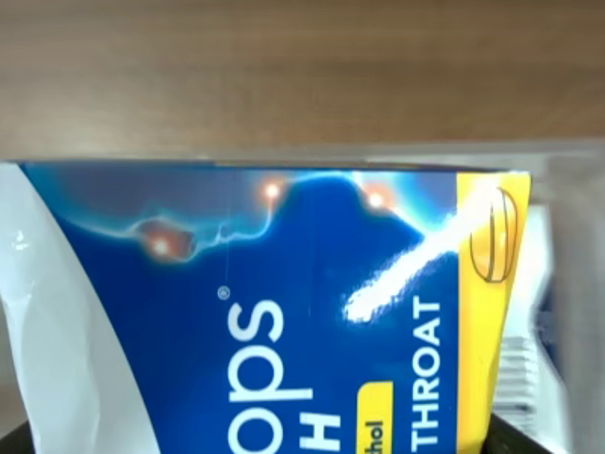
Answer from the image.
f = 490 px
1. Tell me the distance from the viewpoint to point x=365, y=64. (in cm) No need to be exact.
~28 cm
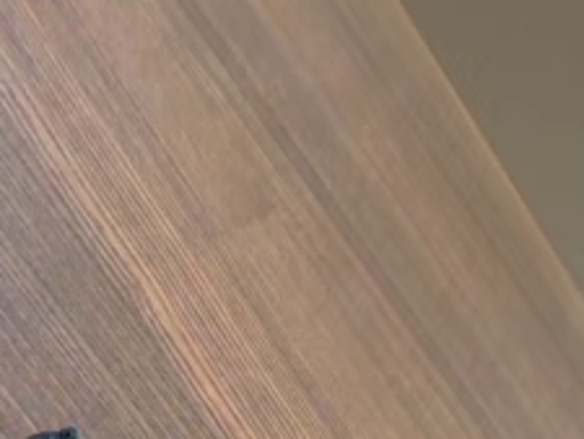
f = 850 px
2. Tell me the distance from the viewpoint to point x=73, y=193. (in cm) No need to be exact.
~32 cm
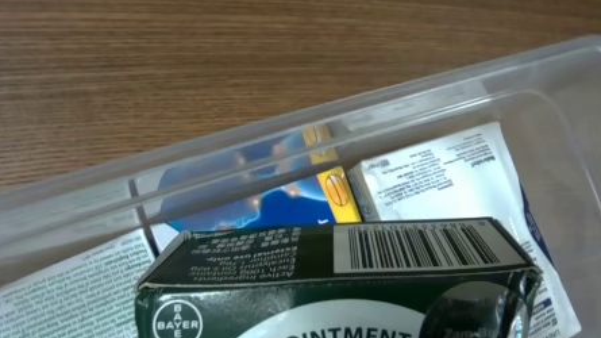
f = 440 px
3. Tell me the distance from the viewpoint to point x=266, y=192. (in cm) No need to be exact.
~18 cm
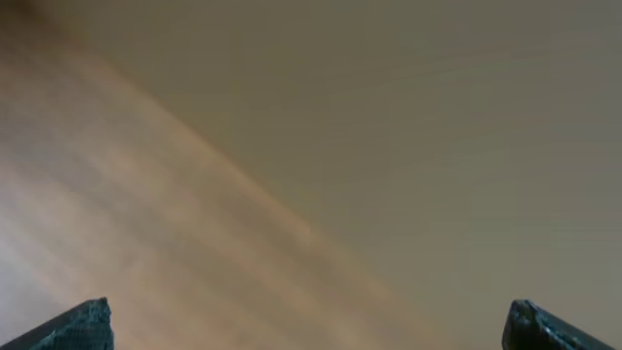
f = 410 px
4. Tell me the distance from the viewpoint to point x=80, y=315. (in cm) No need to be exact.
~8 cm
